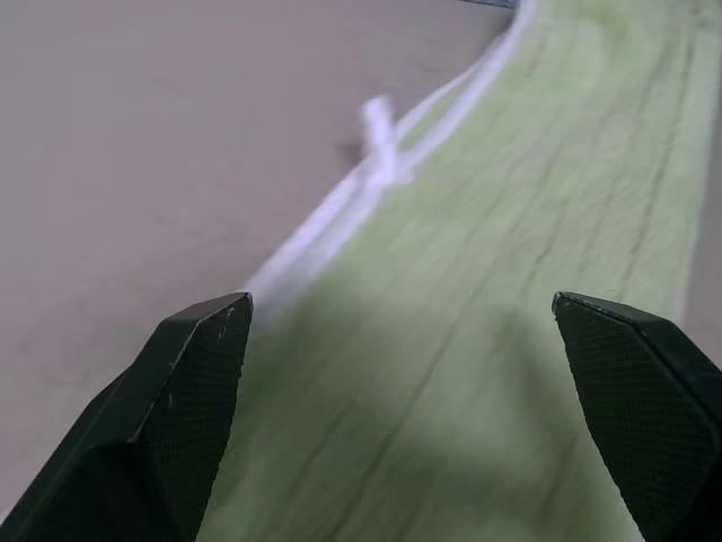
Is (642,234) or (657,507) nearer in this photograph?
(657,507)

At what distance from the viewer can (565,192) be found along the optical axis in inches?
6.72

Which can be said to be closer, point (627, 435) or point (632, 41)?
point (627, 435)

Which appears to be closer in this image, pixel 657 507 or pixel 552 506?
pixel 657 507

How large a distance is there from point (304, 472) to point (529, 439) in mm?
52

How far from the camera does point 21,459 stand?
108 mm

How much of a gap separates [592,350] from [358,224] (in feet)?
0.29

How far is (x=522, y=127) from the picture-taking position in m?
0.21

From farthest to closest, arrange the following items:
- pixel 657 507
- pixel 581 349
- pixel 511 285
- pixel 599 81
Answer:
pixel 599 81, pixel 511 285, pixel 581 349, pixel 657 507

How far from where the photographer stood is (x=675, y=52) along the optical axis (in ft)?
0.91

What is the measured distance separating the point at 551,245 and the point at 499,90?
4.82 inches

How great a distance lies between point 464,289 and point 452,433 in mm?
46

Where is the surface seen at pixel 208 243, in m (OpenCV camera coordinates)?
(-0.054, -0.010, 0.158)

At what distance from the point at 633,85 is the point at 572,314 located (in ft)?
0.72

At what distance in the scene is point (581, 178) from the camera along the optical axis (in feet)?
0.58

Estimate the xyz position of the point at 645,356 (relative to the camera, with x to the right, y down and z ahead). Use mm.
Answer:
(46, 13, 70)

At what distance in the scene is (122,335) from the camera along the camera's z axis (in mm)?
132

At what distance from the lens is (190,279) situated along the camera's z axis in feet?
0.48

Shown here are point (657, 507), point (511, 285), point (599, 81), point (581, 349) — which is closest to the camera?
point (657, 507)

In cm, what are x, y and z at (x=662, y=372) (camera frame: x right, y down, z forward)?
(4.6, 1.5, 6.6)

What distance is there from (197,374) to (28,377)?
0.08 meters

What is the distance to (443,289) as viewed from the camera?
0.440 ft

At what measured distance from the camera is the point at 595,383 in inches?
3.40
